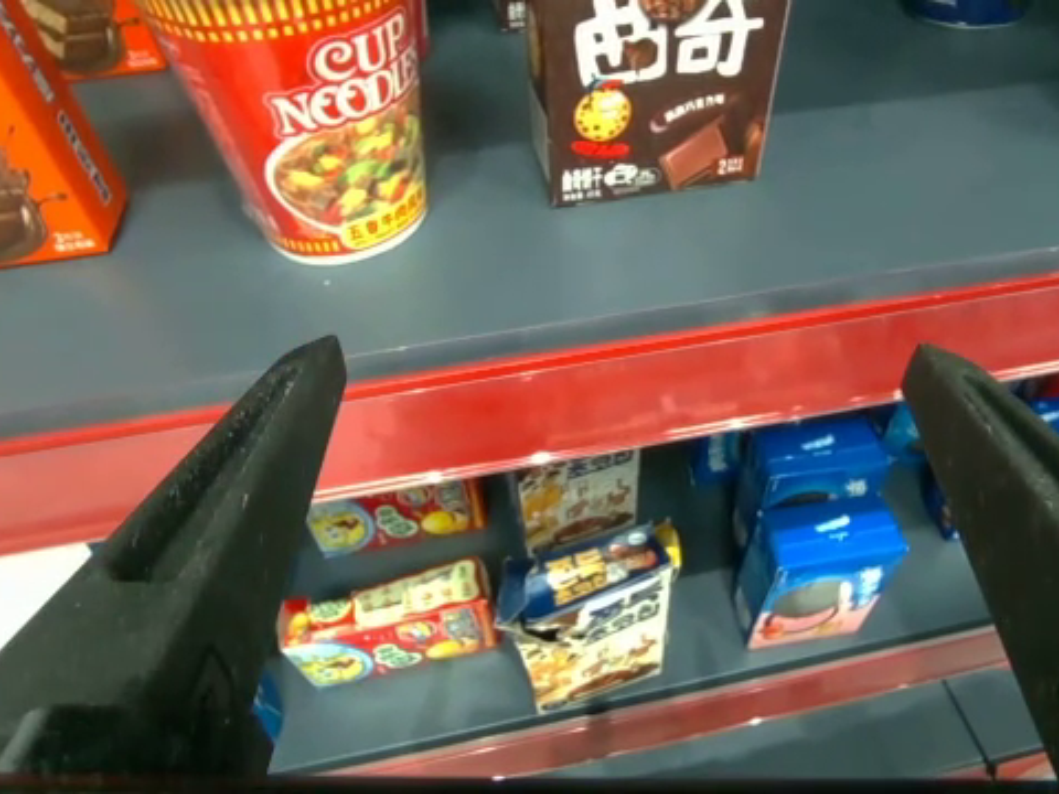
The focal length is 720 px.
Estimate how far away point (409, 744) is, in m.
0.56
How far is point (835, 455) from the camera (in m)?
0.56
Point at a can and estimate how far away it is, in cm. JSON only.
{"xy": [294, 67], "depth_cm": 20.5}
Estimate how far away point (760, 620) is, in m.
0.57
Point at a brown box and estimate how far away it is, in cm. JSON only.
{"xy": [651, 69], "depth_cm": 26.1}
